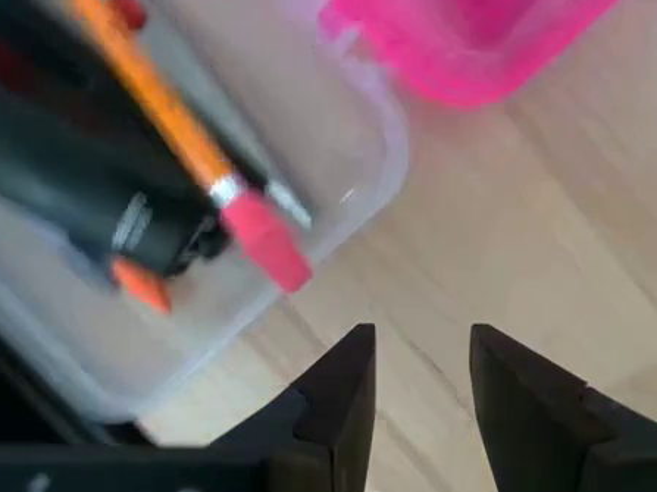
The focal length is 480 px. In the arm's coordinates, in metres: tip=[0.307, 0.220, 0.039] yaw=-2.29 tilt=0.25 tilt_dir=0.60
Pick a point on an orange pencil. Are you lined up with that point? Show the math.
Orange pencil: pixel (158, 100)
Where the gripper would land: (456, 277)
Offset right in the image ≈ -0.085 m
Offset up in the image ≈ 0.055 m
Image right, in the arm's axes = (cos(yaw), sin(yaw)) = (cos(-2.29), sin(-2.29)) = (-0.659, -0.752)
Image up, in the arm's axes = (-sin(yaw), cos(yaw)) = (0.752, -0.659)
Move = offset right · image right + offset up · image up = -0.085 · (-0.659, -0.752) + 0.055 · (0.752, -0.659) = (0.097, 0.028) m
New position = tip + move = (0.307, 0.220) + (0.097, 0.028) = (0.404, 0.248) m
Distance to move = √(0.097² + 0.028²) = 0.101 m
Lined up (within 0.02 m)? 0.101 ≥ 0.02, so no
